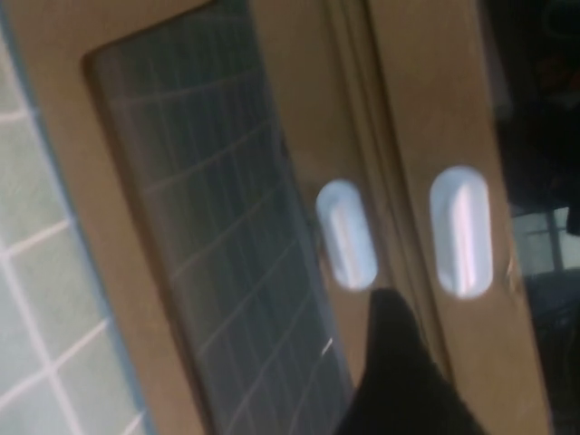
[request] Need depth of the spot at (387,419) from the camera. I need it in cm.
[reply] Approx. 6.7cm
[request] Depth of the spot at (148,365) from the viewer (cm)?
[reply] Approx. 24.9cm
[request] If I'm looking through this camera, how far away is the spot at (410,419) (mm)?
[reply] Approx. 67mm
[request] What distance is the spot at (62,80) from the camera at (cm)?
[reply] Approx. 22.0cm
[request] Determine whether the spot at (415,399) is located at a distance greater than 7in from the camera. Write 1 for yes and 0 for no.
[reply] 0
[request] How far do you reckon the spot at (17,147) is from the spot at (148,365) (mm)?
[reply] Approx. 109mm
